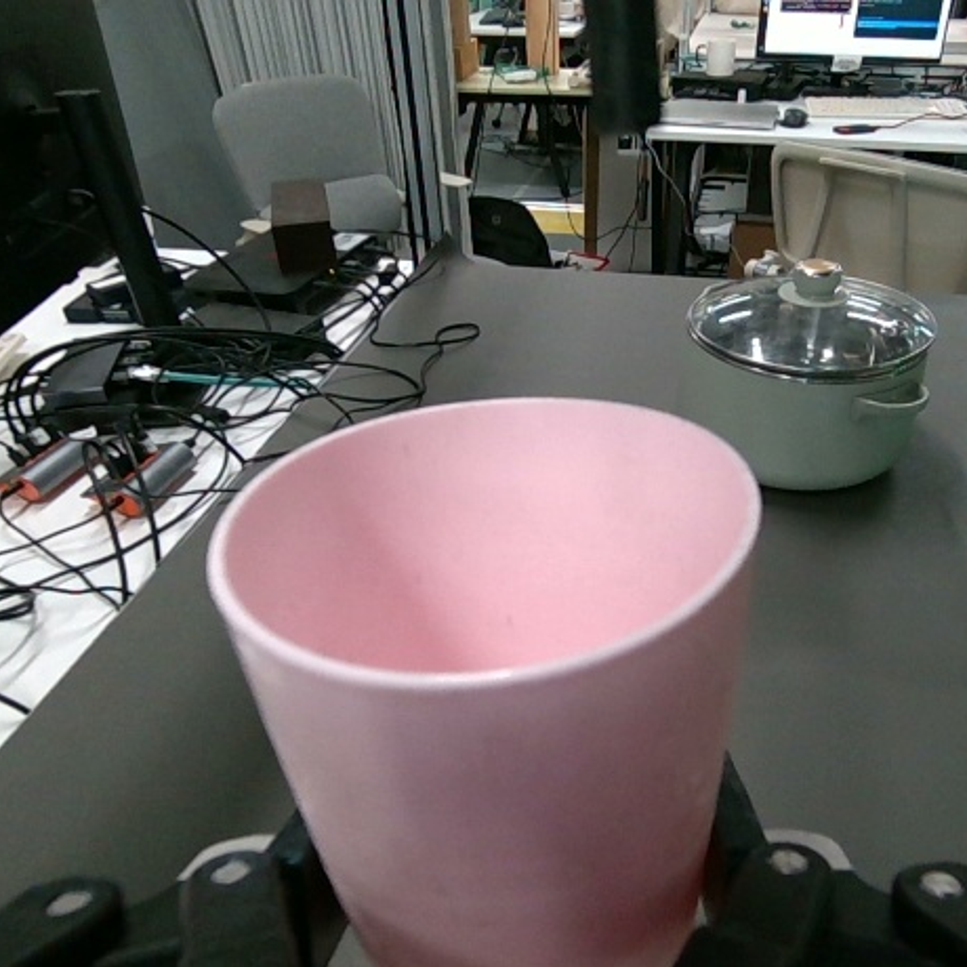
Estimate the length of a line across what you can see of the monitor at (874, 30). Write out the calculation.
True size ≈ 52.2 cm
Endpoints: (759, 30), (944, 30)
Apparent size = 944 - 759 = 185 px
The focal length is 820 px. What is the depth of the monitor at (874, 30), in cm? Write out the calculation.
Depth = focal length · true size / apparent size = 820 · 52.2 / 185 = 231.4 cm
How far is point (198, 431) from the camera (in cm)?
88.9
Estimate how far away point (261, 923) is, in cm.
10.0
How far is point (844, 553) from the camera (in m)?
0.737
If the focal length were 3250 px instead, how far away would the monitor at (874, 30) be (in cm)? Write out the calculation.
Depth = focal length · true size / apparent size = 3250 · 52.2 / 185 = 917.0 cm
